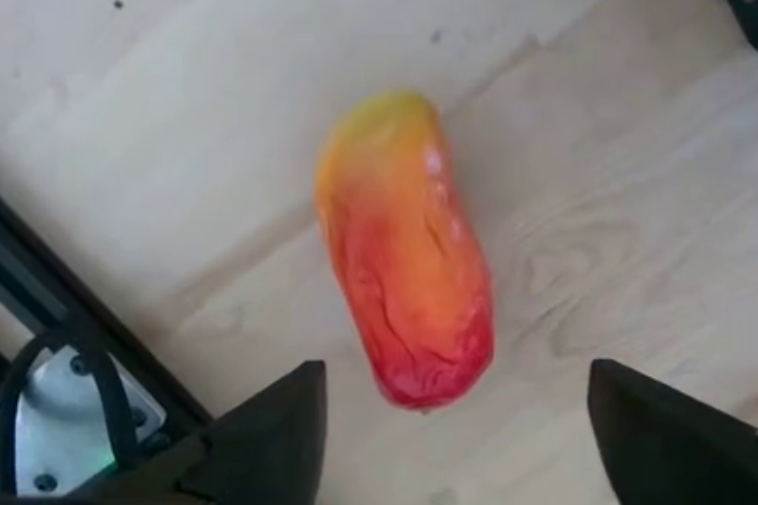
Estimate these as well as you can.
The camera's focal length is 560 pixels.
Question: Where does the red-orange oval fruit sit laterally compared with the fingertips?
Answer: Maybe 1.1 centimeters to the left.

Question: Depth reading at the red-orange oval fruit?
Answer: 18.9 centimeters.

